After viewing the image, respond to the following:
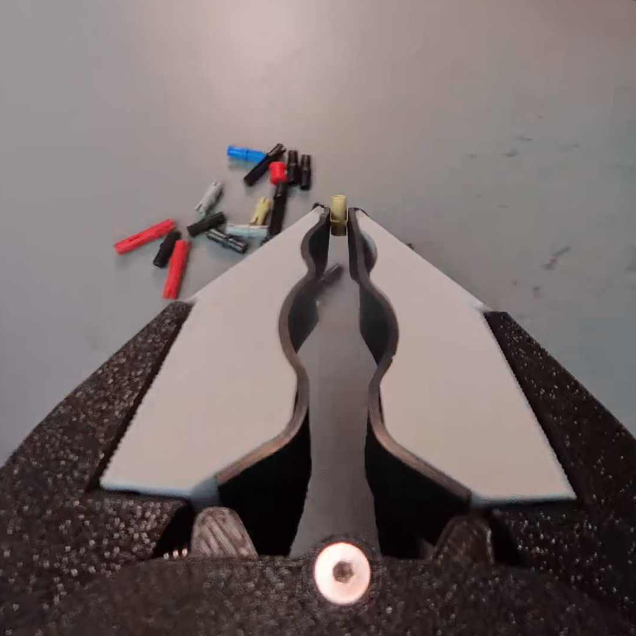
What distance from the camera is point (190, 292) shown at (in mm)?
187

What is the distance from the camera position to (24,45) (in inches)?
8.41

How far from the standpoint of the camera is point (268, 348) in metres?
0.088

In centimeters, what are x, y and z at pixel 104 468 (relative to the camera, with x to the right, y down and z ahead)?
(-2.9, 2.0, 7.0)

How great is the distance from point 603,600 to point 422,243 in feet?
0.514

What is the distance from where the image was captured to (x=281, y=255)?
11.1cm

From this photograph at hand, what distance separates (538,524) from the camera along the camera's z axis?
0.205ft

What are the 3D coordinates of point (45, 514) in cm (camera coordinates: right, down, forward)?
(-3.4, 2.4, 6.6)

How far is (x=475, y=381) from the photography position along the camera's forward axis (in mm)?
81

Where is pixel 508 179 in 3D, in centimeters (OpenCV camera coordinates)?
(8.8, -6.5, 20.9)

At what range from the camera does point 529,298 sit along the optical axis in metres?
0.194

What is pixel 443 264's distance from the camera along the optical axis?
0.196 m

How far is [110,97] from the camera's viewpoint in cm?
20.9
